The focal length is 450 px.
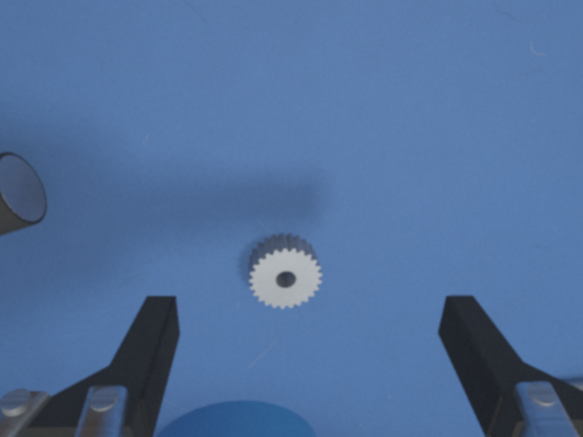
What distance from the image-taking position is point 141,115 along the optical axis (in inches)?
6.23

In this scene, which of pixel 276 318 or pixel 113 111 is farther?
pixel 276 318

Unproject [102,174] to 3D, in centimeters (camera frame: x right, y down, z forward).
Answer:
(-7.0, -1.6, 16.7)

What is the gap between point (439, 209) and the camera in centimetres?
19.2

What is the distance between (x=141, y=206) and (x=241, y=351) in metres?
0.087

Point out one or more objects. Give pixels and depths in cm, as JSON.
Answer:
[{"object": "gear", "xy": [279, 260], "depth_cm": 17.9}]

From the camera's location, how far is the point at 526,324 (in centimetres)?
23.1

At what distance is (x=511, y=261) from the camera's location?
210 mm

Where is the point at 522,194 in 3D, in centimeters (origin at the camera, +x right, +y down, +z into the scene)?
(10.0, -1.0, 19.3)

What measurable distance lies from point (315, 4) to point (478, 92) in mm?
71

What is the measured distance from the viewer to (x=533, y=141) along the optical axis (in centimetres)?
18.2

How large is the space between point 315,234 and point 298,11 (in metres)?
0.087

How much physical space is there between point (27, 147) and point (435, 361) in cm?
21.1

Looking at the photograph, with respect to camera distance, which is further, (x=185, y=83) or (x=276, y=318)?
(x=276, y=318)

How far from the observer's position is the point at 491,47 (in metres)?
0.161

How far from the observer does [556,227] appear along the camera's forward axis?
204 millimetres

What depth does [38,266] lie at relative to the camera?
0.182m
